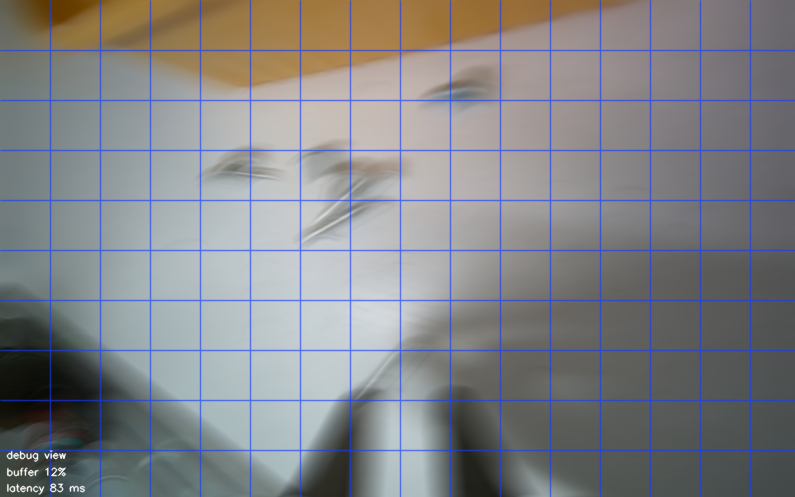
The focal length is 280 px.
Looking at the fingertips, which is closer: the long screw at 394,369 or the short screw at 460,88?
long screw

